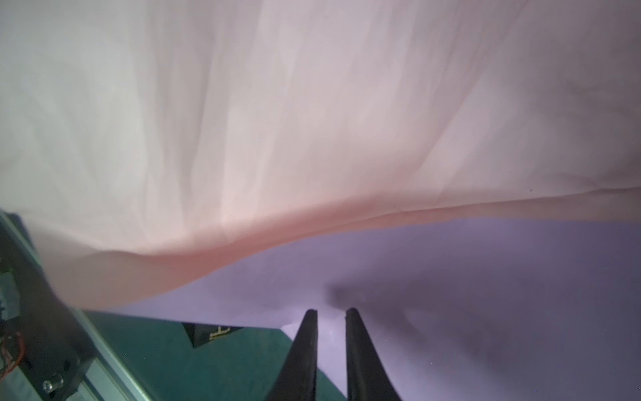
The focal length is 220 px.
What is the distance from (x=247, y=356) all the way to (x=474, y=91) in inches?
7.41

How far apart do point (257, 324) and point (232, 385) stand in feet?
0.17

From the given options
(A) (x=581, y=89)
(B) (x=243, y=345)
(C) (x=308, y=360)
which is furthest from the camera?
(B) (x=243, y=345)

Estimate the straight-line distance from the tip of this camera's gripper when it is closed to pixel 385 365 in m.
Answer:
0.04

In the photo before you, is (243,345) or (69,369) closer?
(243,345)

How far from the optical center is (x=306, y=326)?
0.08 metres

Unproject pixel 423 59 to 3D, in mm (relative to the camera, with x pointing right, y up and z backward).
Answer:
(45, 58, -104)

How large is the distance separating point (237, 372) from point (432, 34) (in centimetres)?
21.1

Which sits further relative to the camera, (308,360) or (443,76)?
(443,76)

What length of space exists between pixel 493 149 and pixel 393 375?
0.361 feet

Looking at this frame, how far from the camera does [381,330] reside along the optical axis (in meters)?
0.11

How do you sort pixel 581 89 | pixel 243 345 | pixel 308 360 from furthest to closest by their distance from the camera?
pixel 243 345, pixel 581 89, pixel 308 360

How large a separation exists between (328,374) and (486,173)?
0.415ft

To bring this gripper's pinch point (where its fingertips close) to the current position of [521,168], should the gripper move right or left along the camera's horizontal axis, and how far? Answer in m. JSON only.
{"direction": "right", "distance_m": 0.088}

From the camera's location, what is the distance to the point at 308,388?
0.246 feet

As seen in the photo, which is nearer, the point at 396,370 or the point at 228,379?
the point at 396,370

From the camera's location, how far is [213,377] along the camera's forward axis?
0.500 feet

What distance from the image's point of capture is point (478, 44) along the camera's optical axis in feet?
0.33

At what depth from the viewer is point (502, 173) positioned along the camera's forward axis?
10.2 cm

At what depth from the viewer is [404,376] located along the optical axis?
0.11 metres

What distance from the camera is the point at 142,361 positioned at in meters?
0.17

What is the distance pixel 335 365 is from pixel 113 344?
0.18 meters

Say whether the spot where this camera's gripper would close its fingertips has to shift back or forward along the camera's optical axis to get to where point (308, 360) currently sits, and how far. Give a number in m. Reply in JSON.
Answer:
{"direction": "back", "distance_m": 0.023}

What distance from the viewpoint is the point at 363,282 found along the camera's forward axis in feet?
0.38

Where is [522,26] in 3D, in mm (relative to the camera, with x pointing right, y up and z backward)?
(83, 67, -95)

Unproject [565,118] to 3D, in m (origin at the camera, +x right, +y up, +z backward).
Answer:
(0.100, 0.030, -0.094)

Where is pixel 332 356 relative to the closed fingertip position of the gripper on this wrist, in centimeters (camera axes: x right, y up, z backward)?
(0.4, -3.0, -2.5)
